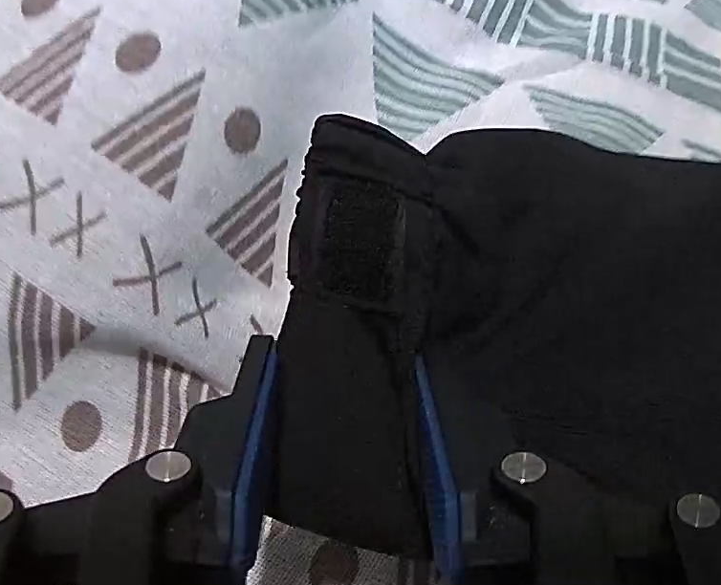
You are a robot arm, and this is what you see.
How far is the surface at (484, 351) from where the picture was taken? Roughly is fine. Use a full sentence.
The distance between the camera and the surface at (484, 351) comes out to 6 inches.
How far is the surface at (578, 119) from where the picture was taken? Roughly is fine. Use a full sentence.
The distance between the camera and the surface at (578, 119) comes out to 9 inches.
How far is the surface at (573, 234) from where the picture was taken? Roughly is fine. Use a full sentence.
The distance between the camera and the surface at (573, 234) comes out to 7 inches.
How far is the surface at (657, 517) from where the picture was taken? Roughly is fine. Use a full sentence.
The distance between the camera and the surface at (657, 517) comes out to 3 inches.
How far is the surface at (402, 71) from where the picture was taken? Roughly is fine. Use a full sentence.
The distance between the camera and the surface at (402, 71) comes out to 9 inches.
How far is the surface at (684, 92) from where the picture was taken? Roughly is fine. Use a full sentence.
The distance between the camera and the surface at (684, 92) comes out to 10 inches.
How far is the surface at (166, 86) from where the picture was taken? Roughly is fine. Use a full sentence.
The surface at (166, 86) sits 7 inches from the camera.
